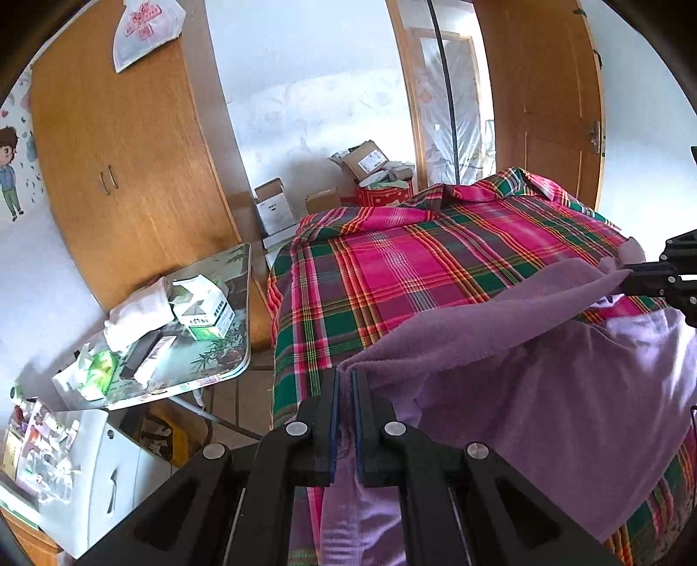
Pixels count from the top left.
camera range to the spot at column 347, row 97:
1081 mm
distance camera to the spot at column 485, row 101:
1355 mm
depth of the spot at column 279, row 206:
1263 mm
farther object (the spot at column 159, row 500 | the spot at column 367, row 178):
The spot at column 367, row 178
